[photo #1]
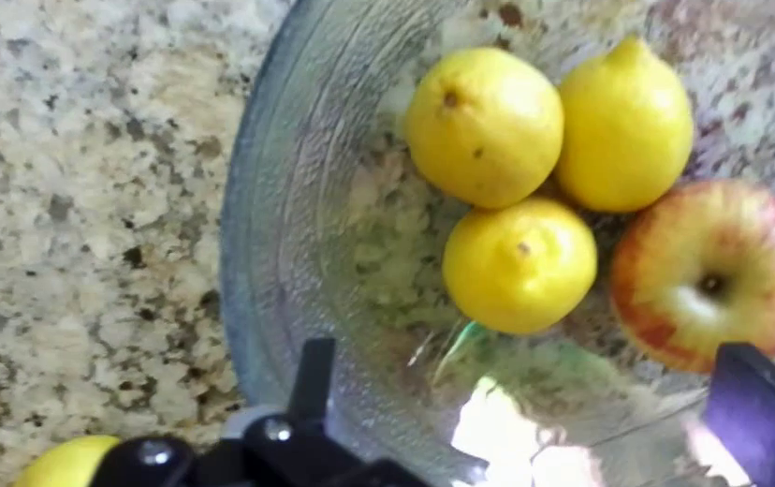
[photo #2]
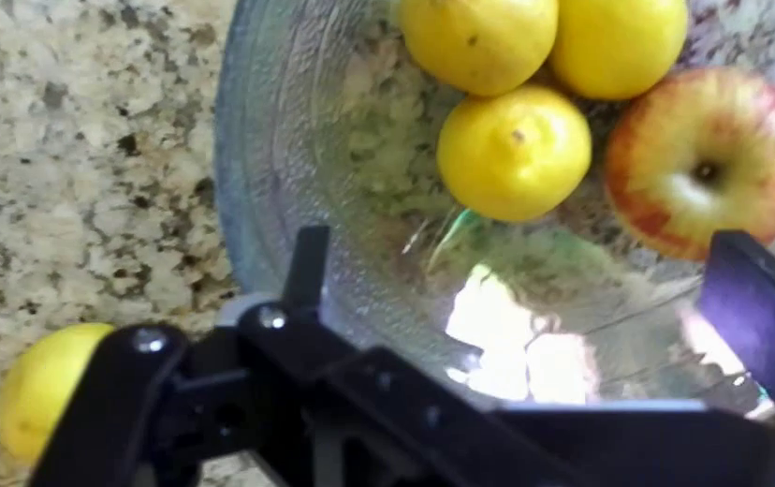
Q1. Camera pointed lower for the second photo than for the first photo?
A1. Yes.

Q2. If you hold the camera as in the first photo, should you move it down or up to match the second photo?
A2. Down.

